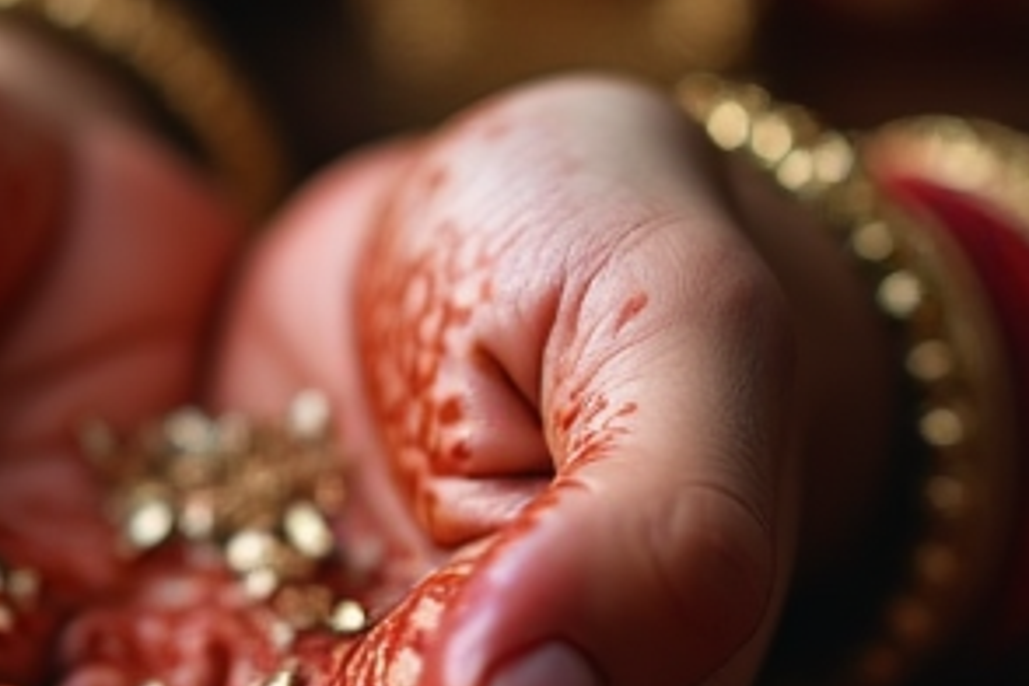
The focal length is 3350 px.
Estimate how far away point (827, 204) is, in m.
0.38
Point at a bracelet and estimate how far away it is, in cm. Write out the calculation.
Location: (932, 379)
Edges: (806, 113), (960, 631)
Size in pixels = √((960 - 806)² + (631 - 113)²) = 540 px
Real size ≈ 6.2 cm
Depth = focal length · real size / size in pixels = 3350 · 6.2 / 540 = 38.5 cm
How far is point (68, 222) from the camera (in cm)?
39.2
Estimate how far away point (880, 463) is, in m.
0.38
